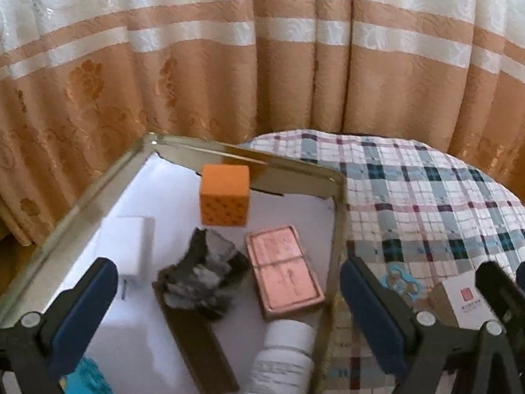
1. How wide should I open the fingers to get around the orange cube, in centimeters?
3.9
2. depth check: the floor-length floral curtain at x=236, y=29 vs the plaid-covered counter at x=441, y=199, which is farther
floor-length floral curtain
